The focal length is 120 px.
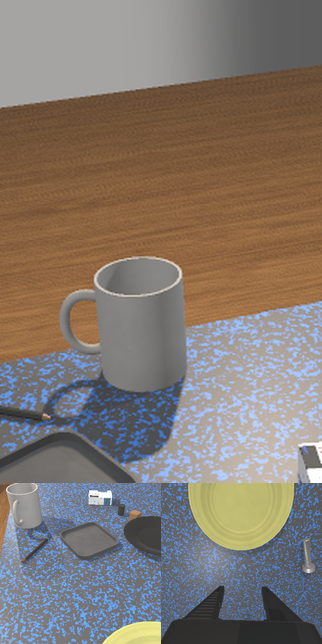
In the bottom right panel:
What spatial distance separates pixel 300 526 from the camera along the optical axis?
0.284 m

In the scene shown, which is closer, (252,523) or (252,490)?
(252,490)

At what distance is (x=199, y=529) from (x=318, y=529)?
0.968 ft

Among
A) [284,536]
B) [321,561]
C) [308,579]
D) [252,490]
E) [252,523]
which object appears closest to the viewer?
[252,490]

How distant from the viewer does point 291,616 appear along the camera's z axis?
0.324ft

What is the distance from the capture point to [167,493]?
0.247m

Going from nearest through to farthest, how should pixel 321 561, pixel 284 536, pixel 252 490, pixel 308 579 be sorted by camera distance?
pixel 252 490, pixel 284 536, pixel 321 561, pixel 308 579

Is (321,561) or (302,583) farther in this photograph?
(302,583)

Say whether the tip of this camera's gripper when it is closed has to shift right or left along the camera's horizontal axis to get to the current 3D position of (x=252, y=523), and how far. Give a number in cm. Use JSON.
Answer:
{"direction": "right", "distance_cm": 2.4}

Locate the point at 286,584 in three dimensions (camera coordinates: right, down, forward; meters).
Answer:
(0.143, 0.067, 0.371)

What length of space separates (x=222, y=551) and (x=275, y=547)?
144 mm

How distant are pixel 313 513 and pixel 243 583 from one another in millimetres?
261

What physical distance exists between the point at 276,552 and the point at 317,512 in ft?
0.422

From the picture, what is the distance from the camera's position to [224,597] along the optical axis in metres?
0.396

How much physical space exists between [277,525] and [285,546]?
0.071 metres

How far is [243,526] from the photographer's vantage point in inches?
10.95

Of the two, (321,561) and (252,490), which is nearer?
(252,490)

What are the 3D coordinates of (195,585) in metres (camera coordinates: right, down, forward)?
(-0.146, 0.069, 0.369)

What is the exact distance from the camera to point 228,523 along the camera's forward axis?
0.899ft

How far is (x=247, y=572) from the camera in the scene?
0.347 metres

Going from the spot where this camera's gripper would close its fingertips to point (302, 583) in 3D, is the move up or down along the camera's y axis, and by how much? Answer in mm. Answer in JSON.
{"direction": "down", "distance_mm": 34}

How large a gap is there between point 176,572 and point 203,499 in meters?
0.223

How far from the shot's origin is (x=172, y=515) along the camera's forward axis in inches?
10.55

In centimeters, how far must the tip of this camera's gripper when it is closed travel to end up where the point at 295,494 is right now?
24.2

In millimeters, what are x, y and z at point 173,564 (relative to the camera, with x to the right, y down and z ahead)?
(-195, 4, 332)

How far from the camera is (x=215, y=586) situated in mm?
373

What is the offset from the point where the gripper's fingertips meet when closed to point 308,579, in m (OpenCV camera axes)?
(0.209, 0.020, 0.226)
